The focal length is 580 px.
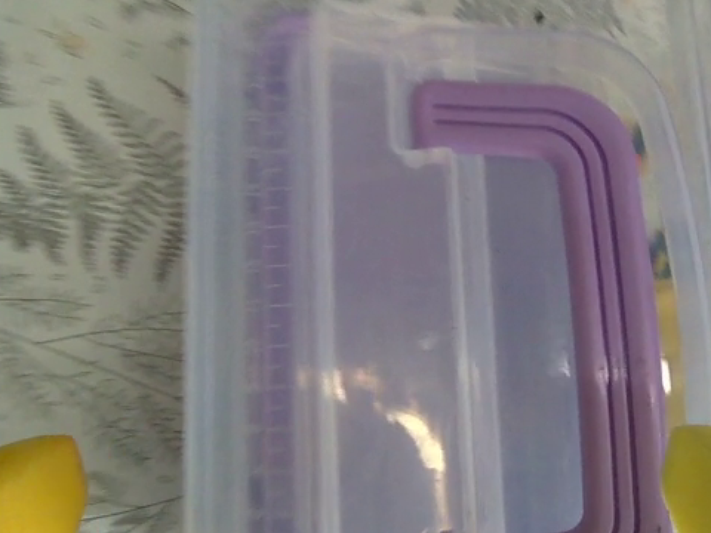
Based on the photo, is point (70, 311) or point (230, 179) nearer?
point (70, 311)

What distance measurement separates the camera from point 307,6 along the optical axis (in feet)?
1.027

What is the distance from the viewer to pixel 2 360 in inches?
9.27

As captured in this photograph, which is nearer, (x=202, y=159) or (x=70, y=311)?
(x=70, y=311)

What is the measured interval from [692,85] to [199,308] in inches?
16.43

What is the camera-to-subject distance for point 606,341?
209 millimetres

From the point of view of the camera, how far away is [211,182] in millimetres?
279

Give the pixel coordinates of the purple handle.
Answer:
(602, 338)

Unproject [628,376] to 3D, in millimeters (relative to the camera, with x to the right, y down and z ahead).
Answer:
(97, 39, 205)

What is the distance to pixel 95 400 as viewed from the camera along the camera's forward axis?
248mm

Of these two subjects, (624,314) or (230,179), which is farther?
(230,179)

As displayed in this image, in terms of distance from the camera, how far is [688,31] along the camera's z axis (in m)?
0.454

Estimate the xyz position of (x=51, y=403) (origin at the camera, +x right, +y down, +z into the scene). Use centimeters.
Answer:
(-12.6, 5.7, 24.1)

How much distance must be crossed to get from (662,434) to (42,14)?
30.7 cm

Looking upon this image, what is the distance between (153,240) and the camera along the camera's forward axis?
0.265m

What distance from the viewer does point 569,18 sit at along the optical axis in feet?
1.306

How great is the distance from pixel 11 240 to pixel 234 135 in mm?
110

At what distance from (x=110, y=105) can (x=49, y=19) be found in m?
0.046

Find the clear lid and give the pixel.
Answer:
(254, 338)
